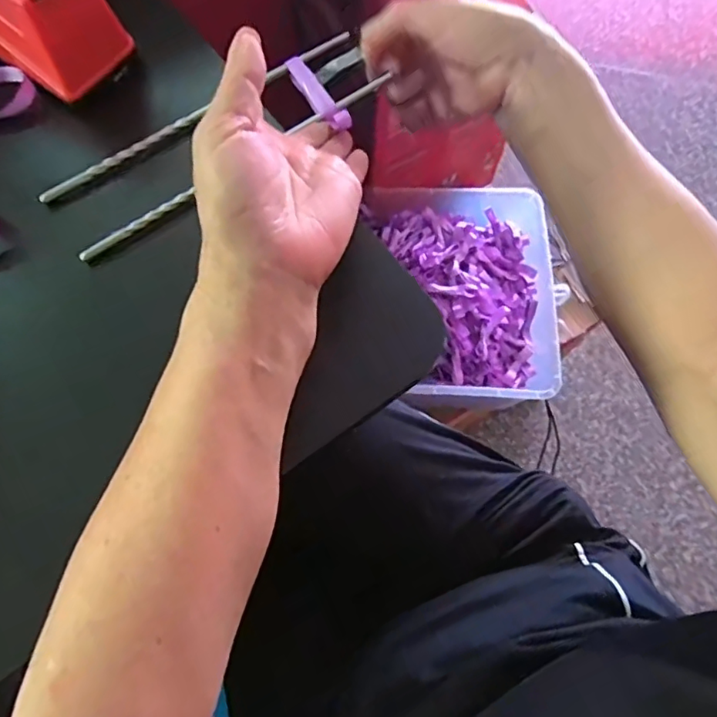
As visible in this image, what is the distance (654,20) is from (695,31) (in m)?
0.107

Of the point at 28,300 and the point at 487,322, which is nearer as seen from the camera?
the point at 28,300

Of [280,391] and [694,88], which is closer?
[280,391]

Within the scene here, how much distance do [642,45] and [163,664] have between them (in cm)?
176.0

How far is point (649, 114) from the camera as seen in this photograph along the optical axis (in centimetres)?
135.3

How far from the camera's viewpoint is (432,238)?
0.735 meters

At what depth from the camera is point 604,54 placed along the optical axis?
146.6cm

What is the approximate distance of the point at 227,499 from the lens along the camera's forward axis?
22.5 cm

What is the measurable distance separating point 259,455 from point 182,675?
8.9cm

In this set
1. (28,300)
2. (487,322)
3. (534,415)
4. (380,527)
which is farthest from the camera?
(534,415)

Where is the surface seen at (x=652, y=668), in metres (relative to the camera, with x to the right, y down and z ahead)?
(0.124, 0.131, 0.231)

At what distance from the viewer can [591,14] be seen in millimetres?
1533

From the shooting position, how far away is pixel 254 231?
0.769 ft

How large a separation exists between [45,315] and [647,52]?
1.640m

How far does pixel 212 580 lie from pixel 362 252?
0.179 m

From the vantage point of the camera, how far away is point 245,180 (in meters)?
0.235

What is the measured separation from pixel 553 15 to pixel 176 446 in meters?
1.806

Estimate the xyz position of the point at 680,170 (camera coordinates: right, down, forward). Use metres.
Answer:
(0.753, -0.439, 1.282)

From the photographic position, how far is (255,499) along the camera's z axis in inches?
9.46

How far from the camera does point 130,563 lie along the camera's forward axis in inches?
8.33

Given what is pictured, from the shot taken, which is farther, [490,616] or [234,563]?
[490,616]

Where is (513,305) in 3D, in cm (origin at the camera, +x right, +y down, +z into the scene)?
(20.6, -7.0, 72.6)

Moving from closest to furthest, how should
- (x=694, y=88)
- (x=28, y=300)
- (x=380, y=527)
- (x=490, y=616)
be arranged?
(x=28, y=300), (x=490, y=616), (x=380, y=527), (x=694, y=88)
